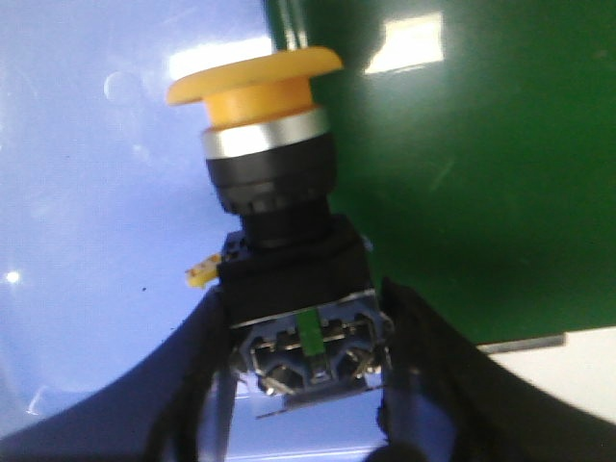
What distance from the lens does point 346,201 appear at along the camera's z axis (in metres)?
0.157

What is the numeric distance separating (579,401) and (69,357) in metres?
0.266

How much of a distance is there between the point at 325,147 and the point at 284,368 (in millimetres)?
52

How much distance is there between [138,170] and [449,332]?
0.173m

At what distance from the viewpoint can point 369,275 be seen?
0.361 ft

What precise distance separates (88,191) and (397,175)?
15.3 cm

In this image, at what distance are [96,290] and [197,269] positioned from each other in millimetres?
148

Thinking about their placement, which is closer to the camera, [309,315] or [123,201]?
[309,315]

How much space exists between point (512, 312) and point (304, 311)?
0.309ft

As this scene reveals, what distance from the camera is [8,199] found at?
0.228 meters

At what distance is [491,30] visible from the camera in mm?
136

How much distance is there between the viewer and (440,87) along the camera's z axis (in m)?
0.143

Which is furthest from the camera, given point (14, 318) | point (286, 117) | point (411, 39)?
point (14, 318)

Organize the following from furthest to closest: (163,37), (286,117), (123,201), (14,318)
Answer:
(14,318), (123,201), (163,37), (286,117)

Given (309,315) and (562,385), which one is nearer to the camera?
(309,315)

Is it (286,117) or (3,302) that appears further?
(3,302)

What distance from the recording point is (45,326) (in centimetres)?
25.1

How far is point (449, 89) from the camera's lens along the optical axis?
14.3cm

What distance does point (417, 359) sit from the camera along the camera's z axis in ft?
0.310

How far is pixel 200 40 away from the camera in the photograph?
0.201 m

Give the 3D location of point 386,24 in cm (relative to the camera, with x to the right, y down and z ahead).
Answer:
(2.3, -5.4, 13.8)

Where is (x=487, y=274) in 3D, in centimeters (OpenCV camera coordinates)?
(6.1, 2.2, 16.2)

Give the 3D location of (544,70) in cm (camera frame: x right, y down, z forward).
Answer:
(6.9, -4.0, 13.9)
